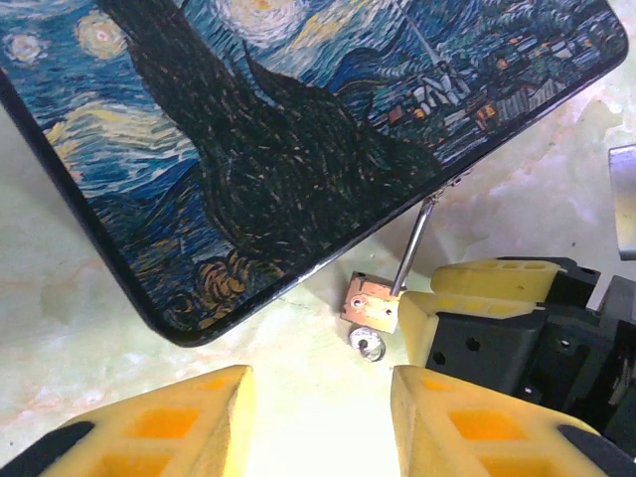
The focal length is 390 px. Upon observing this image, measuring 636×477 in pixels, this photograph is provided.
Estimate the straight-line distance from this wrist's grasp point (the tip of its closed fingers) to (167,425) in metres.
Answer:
0.038

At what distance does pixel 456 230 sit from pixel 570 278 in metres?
0.075

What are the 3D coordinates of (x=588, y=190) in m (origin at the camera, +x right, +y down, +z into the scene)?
(0.193, -0.034, 0.276)

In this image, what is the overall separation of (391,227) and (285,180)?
115 millimetres

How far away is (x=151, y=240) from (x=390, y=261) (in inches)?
5.73

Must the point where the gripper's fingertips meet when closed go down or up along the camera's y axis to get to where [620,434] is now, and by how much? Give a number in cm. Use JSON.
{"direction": "down", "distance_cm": 3.1}

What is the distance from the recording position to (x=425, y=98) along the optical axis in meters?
0.149

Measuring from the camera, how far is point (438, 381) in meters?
0.080

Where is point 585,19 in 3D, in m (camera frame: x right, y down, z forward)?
(0.122, -0.100, 0.176)

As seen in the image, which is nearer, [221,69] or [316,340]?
[221,69]

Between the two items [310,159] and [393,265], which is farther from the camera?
[393,265]

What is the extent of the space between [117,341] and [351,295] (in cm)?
11.8

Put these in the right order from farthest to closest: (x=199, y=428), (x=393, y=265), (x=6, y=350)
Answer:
1. (x=393, y=265)
2. (x=6, y=350)
3. (x=199, y=428)

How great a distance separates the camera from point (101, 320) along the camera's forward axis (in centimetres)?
18.7

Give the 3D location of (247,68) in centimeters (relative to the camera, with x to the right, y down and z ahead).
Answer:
(-2.4, -5.8, 13.4)

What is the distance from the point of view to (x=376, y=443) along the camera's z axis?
0.693ft

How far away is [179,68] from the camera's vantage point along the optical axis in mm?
127

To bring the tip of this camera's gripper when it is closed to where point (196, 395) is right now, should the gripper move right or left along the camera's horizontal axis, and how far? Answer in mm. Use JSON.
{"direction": "left", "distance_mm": 24}

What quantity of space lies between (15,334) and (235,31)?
0.165 m

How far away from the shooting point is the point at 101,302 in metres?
0.188

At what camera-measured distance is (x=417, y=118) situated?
5.75 inches

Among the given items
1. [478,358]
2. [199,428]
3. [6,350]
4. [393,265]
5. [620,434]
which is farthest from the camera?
[393,265]

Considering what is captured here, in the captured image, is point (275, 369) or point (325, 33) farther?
point (275, 369)

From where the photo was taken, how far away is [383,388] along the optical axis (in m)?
0.217

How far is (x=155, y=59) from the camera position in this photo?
126 millimetres

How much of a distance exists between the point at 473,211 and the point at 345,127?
0.472 ft

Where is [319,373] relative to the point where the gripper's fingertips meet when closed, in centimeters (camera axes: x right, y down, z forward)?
(0.0, 4.3, 11.4)
